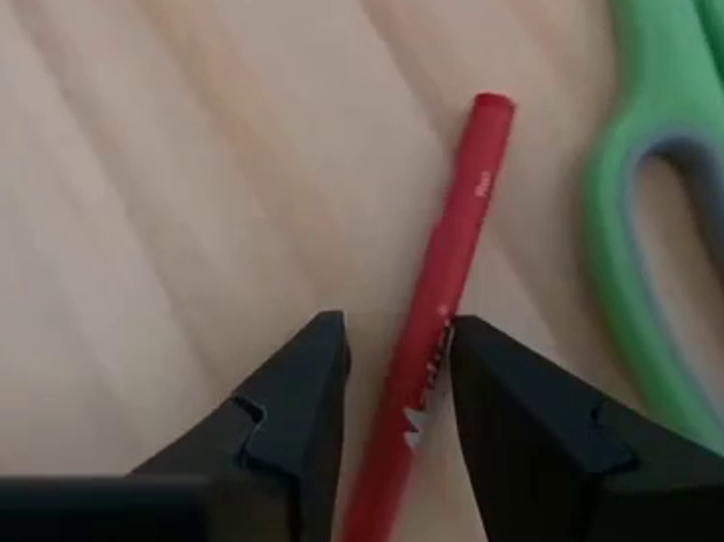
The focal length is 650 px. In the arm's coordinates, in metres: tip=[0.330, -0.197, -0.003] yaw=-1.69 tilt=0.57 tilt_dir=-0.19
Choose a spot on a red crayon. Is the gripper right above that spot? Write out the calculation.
Red crayon: pixel (445, 297)
Spot straight below the gripper: (404, 341)
Gap right in the image: about 0.006 m
Gap up in the image: about 0.007 m
Image right, in the arm's axes = (cos(yaw), sin(yaw)) = (cos(-1.69), sin(-1.69)) = (-0.119, -0.993)
Image up, in the arm's axes = (-sin(yaw), cos(yaw)) = (0.993, -0.119)
Move = gap right * image right + gap up * image up = 0.006 * (-0.119, -0.993) + 0.007 * (0.993, -0.119) = (0.006, -0.007) m
Target = tip + move = (0.330, -0.197) + (0.006, -0.007) = (0.336, -0.204) m
Distance to move = sqrt(0.006^2 + (-0.007)^2) = 0.009 m
Lined up (within 0.02 m)? 0.009 < 0.02, so yes
